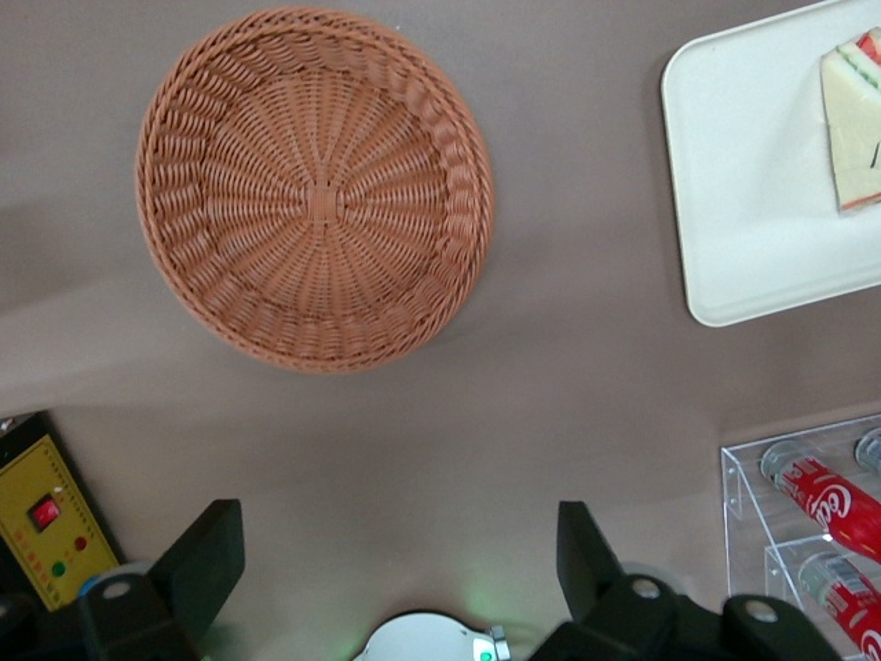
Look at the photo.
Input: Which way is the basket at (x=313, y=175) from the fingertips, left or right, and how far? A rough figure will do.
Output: Left by 0.10 m.
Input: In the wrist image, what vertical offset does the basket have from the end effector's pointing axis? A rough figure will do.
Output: Up by 0.14 m.
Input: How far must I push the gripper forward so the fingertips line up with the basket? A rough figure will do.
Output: Approximately 0.33 m.
